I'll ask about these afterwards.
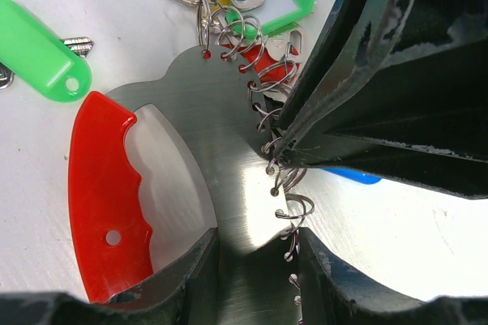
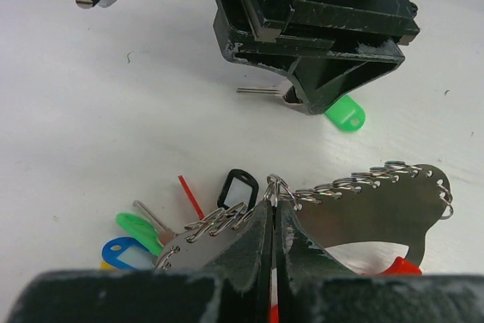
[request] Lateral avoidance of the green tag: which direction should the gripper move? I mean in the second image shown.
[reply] Left
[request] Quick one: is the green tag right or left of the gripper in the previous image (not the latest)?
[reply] Left
